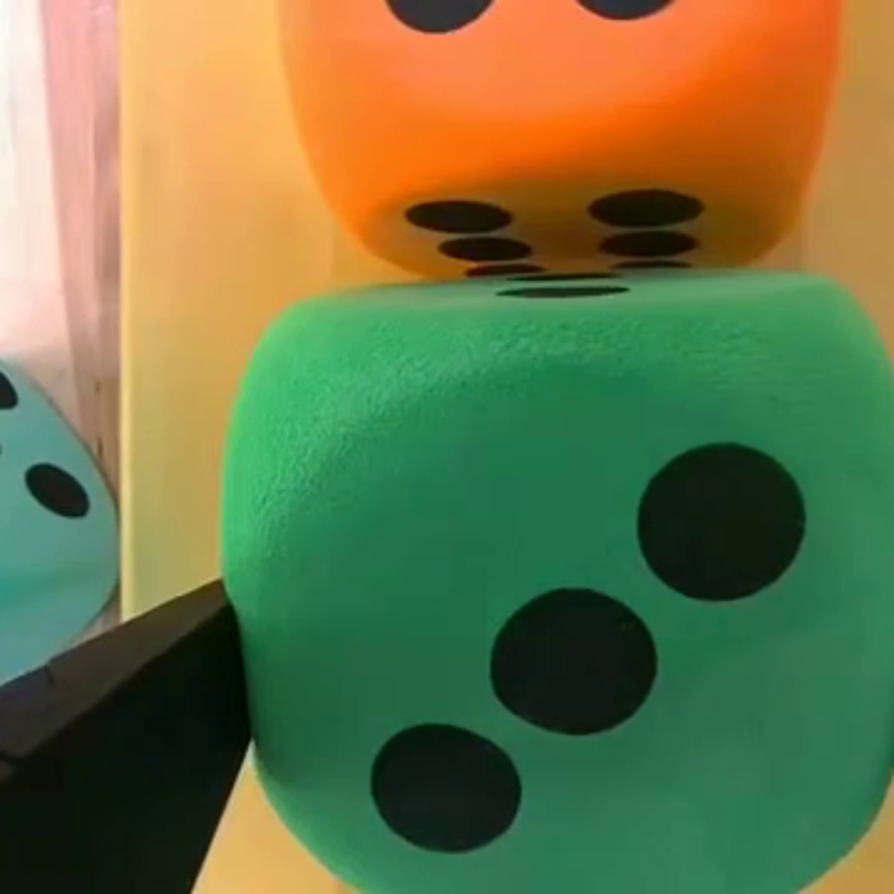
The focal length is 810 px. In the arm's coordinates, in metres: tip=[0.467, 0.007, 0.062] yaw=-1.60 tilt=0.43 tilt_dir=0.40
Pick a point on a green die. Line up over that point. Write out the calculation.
Green die: at (574, 559)
Where the gripper would land: (568, 595)
Gap right in the picture ≈ 0.004 m
Gap up in the picture ≈ 0.007 m
Picture right, in the arm's axes = (cos(yaw), sin(yaw)) = (cos(-1.60), sin(-1.60)) = (-0.029, -1.000)
Picture up, in the arm's axes = (-sin(yaw), cos(yaw)) = (1.000, -0.029)
Move = gap right × picture right + gap up × picture up = 0.004 × (-0.029, -1.000) + 0.007 × (1.000, -0.029) = (0.007, -0.004) m
Goal = tip + move = (0.467, 0.007) + (0.007, -0.004) = (0.474, 0.003) m
Length of the move = √(0.007² + (-0.004)²) = 0.008 m
Lined up before the move (within 0.02 m)? 0.008 < 0.02, so yes
